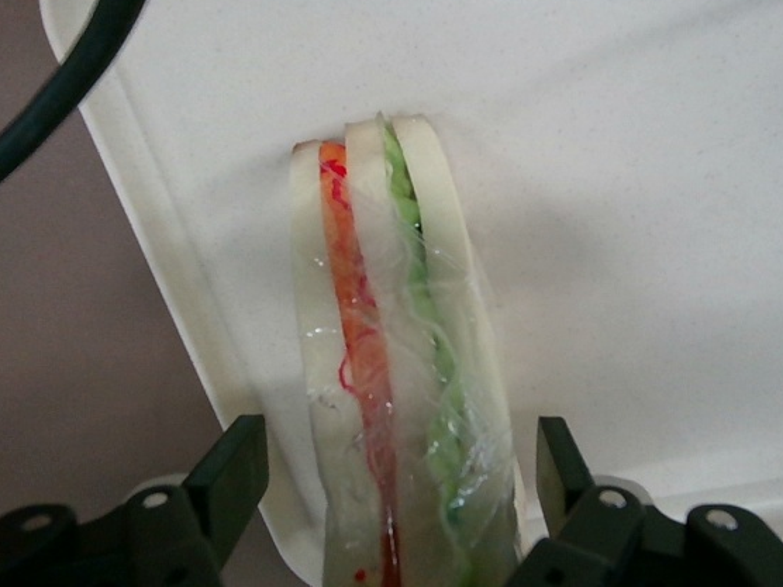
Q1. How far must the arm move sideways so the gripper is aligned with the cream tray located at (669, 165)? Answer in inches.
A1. 3.2 to the right

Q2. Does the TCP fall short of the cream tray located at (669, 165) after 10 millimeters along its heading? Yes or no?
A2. yes

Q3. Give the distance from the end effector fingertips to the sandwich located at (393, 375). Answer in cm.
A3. 3.1

